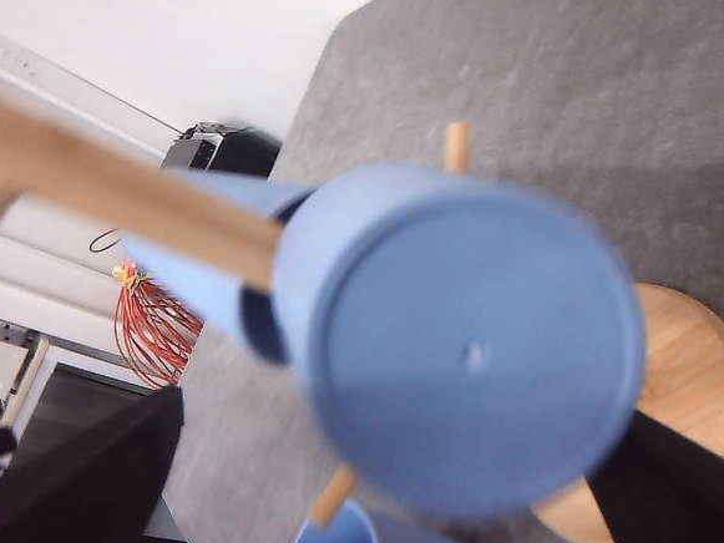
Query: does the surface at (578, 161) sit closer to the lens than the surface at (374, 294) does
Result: no
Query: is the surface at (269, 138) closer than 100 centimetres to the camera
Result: no
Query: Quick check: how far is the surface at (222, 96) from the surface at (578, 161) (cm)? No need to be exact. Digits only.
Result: 127
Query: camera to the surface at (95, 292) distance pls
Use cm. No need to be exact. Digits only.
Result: 218
